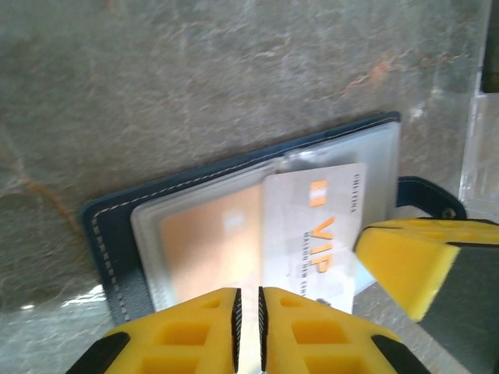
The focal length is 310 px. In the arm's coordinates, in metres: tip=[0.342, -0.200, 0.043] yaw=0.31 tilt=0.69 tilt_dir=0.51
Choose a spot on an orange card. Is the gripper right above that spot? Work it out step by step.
Orange card: at (203, 234)
Going straight down, the gripper lands at: (207, 266)
Offset right in the picture ≈ 0.000 m
Offset up in the picture ≈ 0.013 m
Picture right, in the arm's axes = (cos(yaw), sin(yaw)) = (cos(0.31), sin(0.31)) = (0.952, 0.305)
Picture up, in the arm's axes = (-sin(yaw), cos(yaw)) = (-0.305, 0.952)
Move = offset right × picture right + offset up × picture up = 0.000 × (0.952, 0.305) + 0.013 × (-0.305, 0.952) = (-0.004, 0.012) m
New position = tip + move = (0.342, -0.200) + (-0.004, 0.012) = (0.338, -0.188) m
Distance to move = √((-0.004)² + 0.012²) = 0.013 m
Lined up (within 0.02 m)? 0.013 < 0.02, so yes
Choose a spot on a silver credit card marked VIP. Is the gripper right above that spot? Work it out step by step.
Silver credit card marked VIP: at (312, 234)
Going straight down, the gripper lands at: (207, 266)
Offset right in the picture ≈ 0.048 m
Offset up in the picture ≈ 0.000 m
Picture right, in the arm's axes = (cos(yaw), sin(yaw)) = (cos(0.31), sin(0.31)) = (0.952, 0.305)
Picture up, in the arm's axes = (-sin(yaw), cos(yaw)) = (-0.305, 0.952)
Move = offset right × picture right + offset up × picture up = 0.048 × (0.952, 0.305) + 0.000 × (-0.305, 0.952) = (0.046, 0.015) m
New position = tip + move = (0.342, -0.200) + (0.046, 0.015) = (0.388, -0.185) m
Distance to move = √(0.046² + 0.015²) = 0.048 m
Lined up (within 0.02 m)? 0.048 ≥ 0.02, so no
